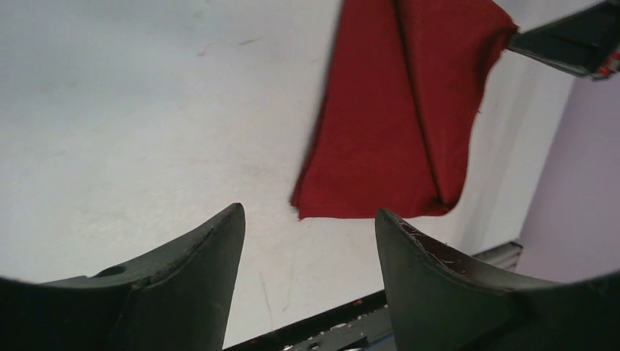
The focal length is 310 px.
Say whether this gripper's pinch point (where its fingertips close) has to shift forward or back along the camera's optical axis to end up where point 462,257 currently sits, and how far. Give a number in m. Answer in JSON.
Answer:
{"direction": "back", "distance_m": 0.061}

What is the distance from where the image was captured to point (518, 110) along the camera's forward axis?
51.8 centimetres

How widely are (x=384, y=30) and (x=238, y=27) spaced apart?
13.7 cm

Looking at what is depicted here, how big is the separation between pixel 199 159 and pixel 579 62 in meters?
0.377

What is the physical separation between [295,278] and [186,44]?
0.226 meters

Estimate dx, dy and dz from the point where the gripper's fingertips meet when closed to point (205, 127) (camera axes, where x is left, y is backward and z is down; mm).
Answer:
(70, -64, -51)

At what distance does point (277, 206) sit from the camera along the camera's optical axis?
0.271 m

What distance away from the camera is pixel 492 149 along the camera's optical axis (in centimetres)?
50.1

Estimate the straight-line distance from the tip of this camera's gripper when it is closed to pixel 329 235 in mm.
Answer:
180

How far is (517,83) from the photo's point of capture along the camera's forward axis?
48.7 cm

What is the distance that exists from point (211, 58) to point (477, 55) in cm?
32.0

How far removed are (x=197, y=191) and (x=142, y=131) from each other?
0.181ft

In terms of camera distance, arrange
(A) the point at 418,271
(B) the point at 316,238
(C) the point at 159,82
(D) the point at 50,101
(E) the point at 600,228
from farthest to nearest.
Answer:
(E) the point at 600,228 → (B) the point at 316,238 → (C) the point at 159,82 → (D) the point at 50,101 → (A) the point at 418,271

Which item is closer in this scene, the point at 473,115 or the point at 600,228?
the point at 473,115

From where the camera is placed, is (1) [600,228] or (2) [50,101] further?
(1) [600,228]

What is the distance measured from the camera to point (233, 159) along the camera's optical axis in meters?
0.233

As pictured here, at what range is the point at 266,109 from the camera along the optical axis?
0.779 ft

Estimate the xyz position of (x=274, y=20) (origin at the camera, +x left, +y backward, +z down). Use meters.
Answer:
(0.026, -0.221, -0.111)

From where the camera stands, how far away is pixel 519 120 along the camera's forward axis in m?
0.533

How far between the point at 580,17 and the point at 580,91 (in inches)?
17.83

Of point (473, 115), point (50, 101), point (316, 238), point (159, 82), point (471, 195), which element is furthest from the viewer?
point (471, 195)

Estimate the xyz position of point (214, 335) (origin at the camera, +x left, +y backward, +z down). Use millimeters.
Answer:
(33, -106, 54)

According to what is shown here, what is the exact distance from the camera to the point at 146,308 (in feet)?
0.205

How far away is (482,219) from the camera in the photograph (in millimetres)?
565

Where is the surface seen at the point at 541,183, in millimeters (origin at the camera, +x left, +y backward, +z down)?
(-530, -717, 16)

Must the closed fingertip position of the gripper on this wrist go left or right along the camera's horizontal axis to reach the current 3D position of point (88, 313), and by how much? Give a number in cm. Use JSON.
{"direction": "left", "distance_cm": 3.4}

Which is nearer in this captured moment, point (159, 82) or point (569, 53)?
point (159, 82)
